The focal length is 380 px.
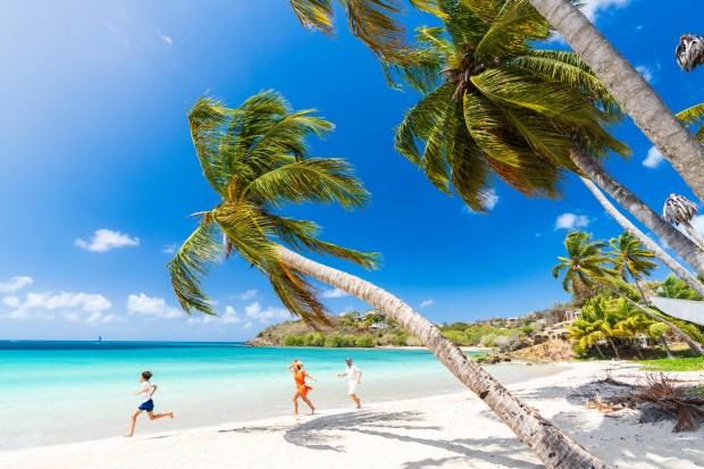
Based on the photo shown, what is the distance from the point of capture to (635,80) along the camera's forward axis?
295cm

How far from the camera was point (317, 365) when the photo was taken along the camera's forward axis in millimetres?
36500

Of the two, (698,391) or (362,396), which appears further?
(362,396)

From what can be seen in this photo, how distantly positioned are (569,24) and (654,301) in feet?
19.0

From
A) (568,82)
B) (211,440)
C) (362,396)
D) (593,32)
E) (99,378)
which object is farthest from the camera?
(99,378)

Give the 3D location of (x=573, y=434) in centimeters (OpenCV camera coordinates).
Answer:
(362, 326, 617)

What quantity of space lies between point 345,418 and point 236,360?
129 feet

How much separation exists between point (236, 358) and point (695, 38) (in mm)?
53340

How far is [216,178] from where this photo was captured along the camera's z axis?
25.1ft

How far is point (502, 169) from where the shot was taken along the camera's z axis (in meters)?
7.59

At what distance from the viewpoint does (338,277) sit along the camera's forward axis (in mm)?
5352

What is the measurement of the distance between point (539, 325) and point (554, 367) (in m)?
32.5

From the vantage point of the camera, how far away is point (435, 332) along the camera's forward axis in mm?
4129

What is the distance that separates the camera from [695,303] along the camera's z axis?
242 inches

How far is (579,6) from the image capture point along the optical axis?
631 centimetres

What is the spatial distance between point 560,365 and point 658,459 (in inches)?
1101

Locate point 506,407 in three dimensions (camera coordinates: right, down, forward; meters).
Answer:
(1.43, 1.59, 3.48)

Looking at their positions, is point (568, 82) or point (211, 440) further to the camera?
point (211, 440)

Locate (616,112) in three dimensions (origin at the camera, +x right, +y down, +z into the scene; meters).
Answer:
(4.38, -2.02, 6.28)

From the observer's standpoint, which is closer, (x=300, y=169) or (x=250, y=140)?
(x=300, y=169)

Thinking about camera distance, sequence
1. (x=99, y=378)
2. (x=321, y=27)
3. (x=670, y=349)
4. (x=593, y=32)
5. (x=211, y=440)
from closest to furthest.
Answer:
(x=593, y=32), (x=321, y=27), (x=211, y=440), (x=99, y=378), (x=670, y=349)

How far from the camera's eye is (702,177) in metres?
2.66

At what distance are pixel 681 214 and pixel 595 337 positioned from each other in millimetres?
26054
